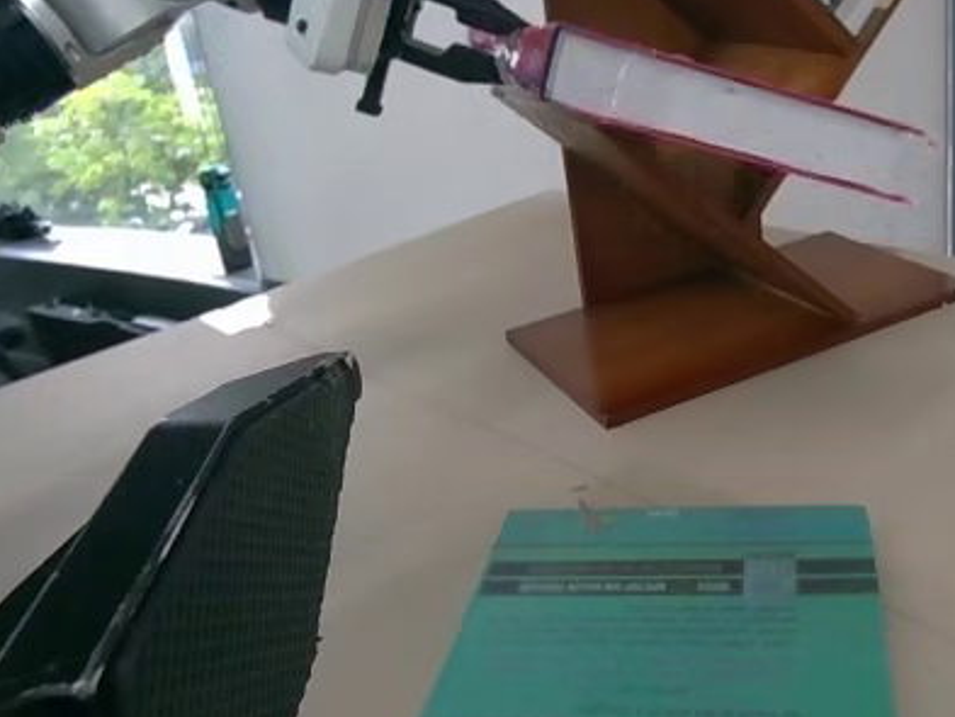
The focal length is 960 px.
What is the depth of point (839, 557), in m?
0.389
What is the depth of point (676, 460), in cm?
50.3
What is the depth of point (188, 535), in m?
0.066
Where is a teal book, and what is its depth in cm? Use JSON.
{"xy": [662, 689], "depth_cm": 33.6}
